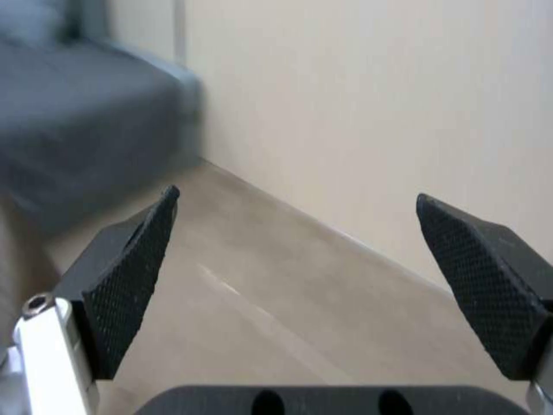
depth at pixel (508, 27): 57.5 centimeters
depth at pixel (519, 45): 57.7 centimeters
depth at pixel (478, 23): 59.0 centimeters
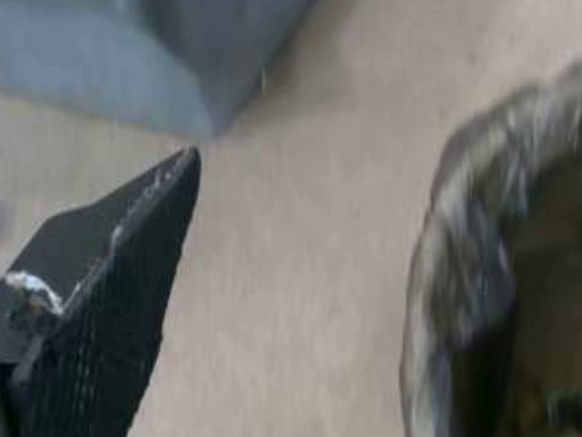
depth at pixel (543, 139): 25.6 centimeters
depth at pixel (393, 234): 58.4 centimeters
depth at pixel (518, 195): 25.4 centimeters
